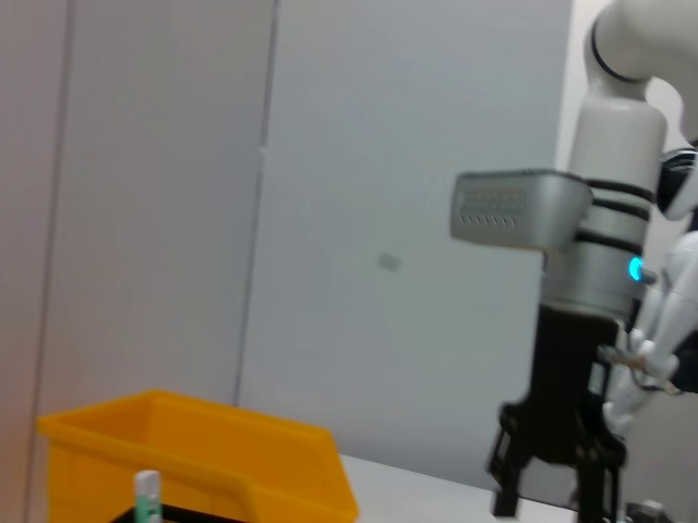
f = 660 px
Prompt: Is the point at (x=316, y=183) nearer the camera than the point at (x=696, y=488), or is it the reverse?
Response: the point at (x=316, y=183)

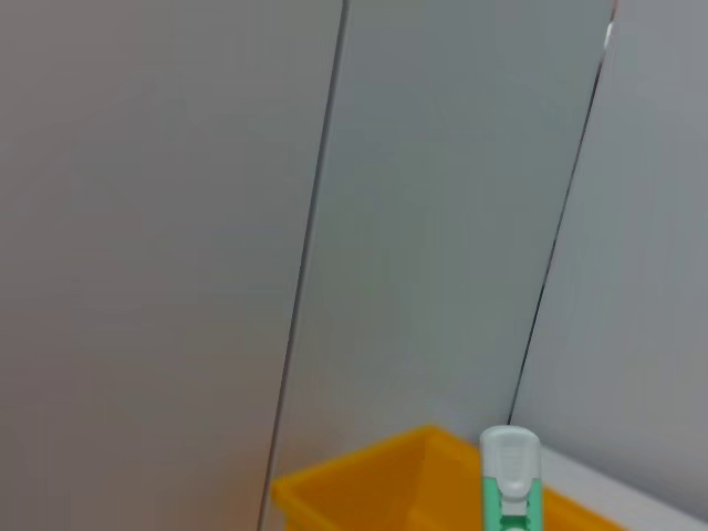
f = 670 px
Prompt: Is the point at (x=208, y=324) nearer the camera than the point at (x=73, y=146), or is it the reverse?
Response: the point at (x=73, y=146)

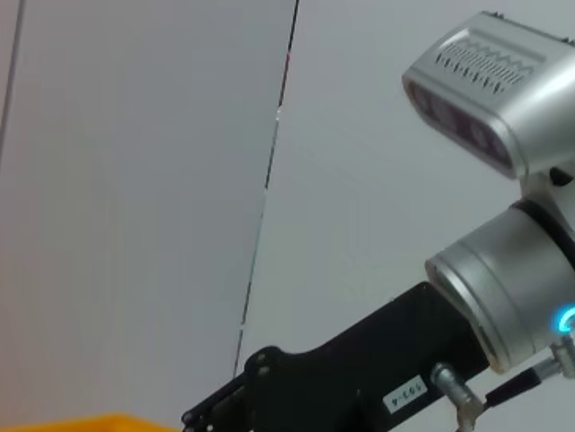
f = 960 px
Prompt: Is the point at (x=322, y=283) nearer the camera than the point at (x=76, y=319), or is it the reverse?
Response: the point at (x=76, y=319)

